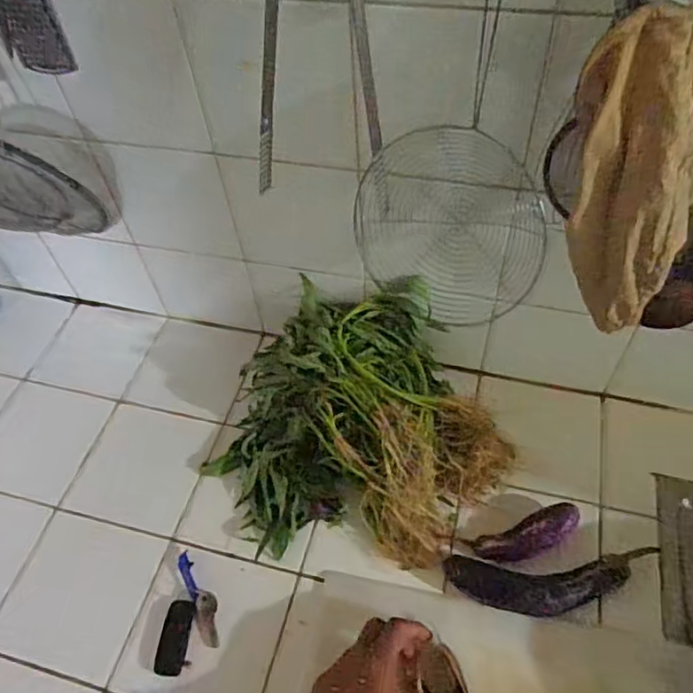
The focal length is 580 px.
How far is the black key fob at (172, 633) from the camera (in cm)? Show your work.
Endpoints: (179, 598), (169, 677)
Real span: about 8.2 cm
Span in pixels = sqrt((179 - 169)^2 + (677 - 598)^2) = 80 px
Distance from the camera = focal length * real span / span in pixels = 580 * 8.2 / 80 = 59.5 cm
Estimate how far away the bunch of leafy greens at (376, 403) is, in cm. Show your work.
Endpoints: (203, 465), (513, 465)
Real span: about 35.9 cm
Span in pixels = 513 - 203 = 310 px
Distance from the camera = focal length * real span / span in pixels = 580 * 35.9 / 310 = 67.2 cm
